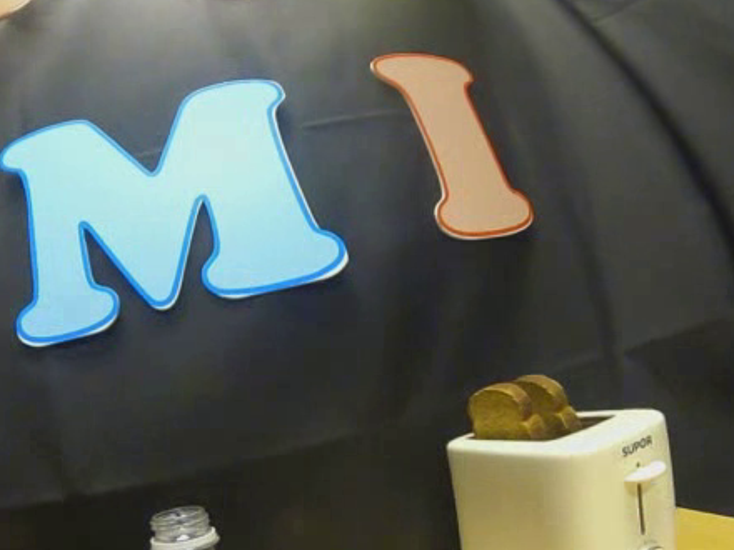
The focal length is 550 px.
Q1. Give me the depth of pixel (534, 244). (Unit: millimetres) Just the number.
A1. 649

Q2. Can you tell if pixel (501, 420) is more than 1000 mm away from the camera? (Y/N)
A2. N

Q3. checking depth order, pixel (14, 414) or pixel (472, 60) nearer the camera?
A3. pixel (14, 414)

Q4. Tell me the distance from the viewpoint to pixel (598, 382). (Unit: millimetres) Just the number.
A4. 611

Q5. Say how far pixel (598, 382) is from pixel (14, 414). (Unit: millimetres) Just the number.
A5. 682

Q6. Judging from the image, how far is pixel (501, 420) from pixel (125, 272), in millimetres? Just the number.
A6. 416

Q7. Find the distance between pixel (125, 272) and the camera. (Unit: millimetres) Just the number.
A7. 532

